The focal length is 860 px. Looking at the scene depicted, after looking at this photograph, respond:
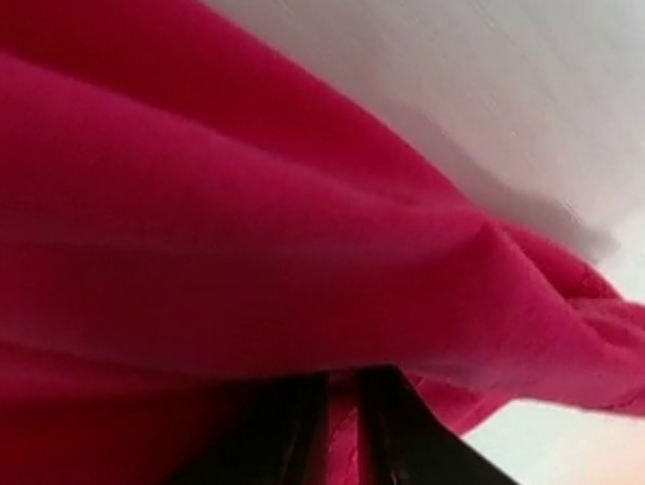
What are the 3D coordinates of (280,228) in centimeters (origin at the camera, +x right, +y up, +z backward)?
(-0.5, 0.2, -9.7)

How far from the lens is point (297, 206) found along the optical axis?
96mm

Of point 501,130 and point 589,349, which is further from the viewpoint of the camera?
point 589,349

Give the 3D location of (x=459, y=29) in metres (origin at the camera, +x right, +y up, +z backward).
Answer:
(0.016, 0.025, -0.098)

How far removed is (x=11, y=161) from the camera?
0.080 m

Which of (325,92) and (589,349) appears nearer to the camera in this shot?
(325,92)

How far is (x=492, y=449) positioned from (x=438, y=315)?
113 millimetres

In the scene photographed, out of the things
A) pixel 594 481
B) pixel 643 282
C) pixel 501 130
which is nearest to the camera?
pixel 501 130

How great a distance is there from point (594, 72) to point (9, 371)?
8.5 cm

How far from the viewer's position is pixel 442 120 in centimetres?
11.0

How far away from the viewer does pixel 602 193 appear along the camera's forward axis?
13.8cm

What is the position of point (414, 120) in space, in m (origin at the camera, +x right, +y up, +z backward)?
(0.012, 0.015, -0.108)

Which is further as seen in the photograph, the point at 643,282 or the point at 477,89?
the point at 643,282

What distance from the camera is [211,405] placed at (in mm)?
128

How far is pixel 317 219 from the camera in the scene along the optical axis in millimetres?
98

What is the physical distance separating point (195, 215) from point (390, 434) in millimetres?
35

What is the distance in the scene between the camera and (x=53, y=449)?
0.398ft

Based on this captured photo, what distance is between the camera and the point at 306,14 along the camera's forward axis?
0.293 feet

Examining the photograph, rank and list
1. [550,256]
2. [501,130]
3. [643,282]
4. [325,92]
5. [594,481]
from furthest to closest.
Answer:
[594,481] > [643,282] > [550,256] > [501,130] > [325,92]

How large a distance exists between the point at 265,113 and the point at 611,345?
0.082m

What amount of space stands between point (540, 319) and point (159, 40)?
2.73 inches

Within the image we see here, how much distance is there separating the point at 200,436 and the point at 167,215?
5.0 cm

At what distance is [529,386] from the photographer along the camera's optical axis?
0.450 ft
